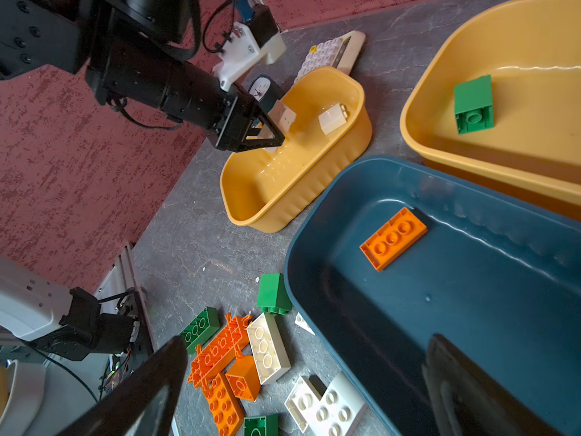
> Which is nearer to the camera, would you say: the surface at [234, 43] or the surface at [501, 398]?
The surface at [501, 398].
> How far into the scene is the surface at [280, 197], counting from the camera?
Around 12.4 in.
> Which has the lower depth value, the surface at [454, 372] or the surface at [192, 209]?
The surface at [454, 372].
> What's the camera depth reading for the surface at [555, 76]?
Around 8.8 in.
